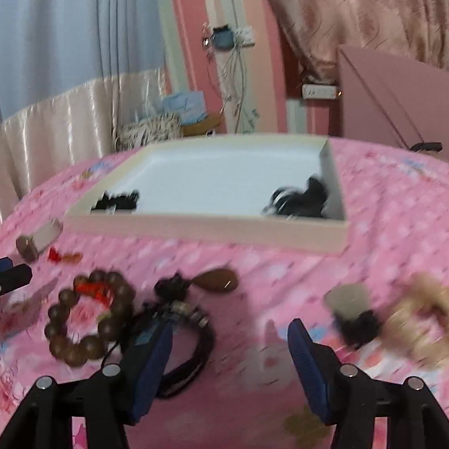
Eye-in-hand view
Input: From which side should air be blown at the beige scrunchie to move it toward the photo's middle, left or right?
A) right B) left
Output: A
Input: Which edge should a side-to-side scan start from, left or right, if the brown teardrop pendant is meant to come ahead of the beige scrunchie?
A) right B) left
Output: B
